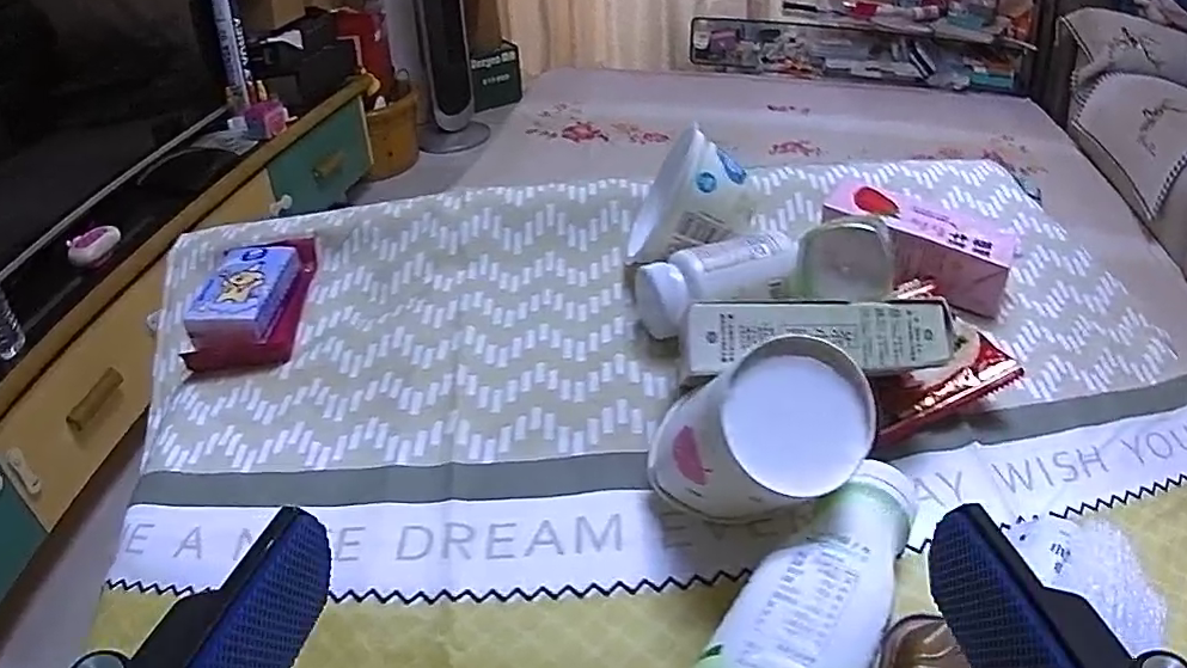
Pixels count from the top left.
Would a 2 cm gap between the fingers be wide enough for the paper cup at (764, 437)? True or false?
=> False.
The pink box at (937, 234) is the goal; which way does the paper cup at (764, 437) move relative to the camera: farther or closer?
=> Farther.
Which direction on screen, down or up, brings the pink box at (937, 234) to the paper cup at (764, 437)?
=> Down.
